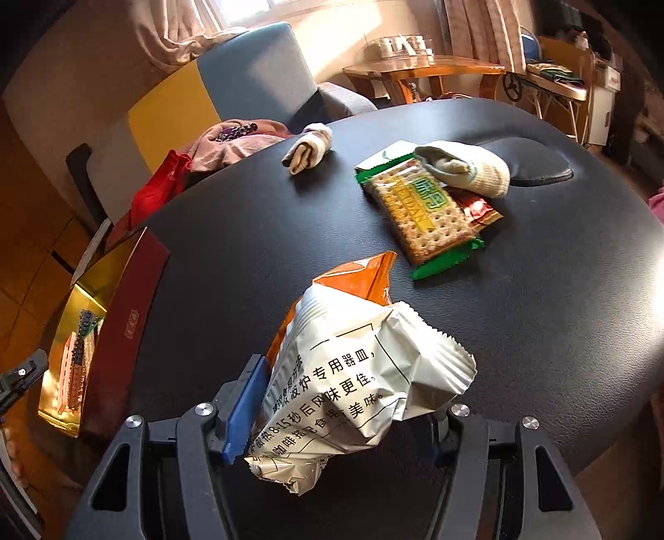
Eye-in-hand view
Estimate how far from the lens pixel (303,377) is. [mm]
Answer:
The depth is 75 mm.
Guess how far pixel (297,445) is from the lens. [mm]
Answer:
Maybe 78 mm.
Give me the range from the camera to pixel (147,432). [mm]
Answer:
59 mm.
